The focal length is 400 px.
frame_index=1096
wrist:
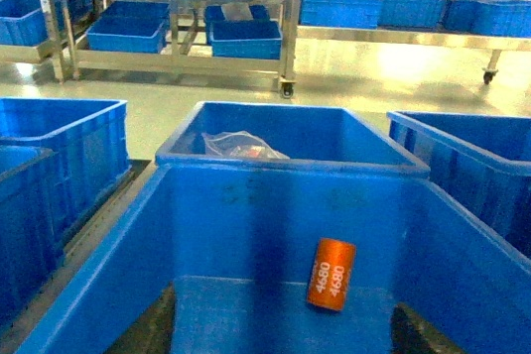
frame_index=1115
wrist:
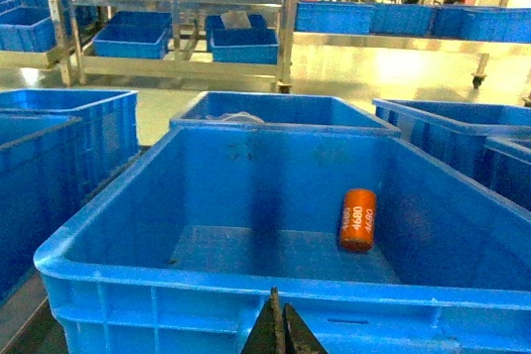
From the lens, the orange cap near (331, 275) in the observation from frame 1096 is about 45.7 centimeters away.
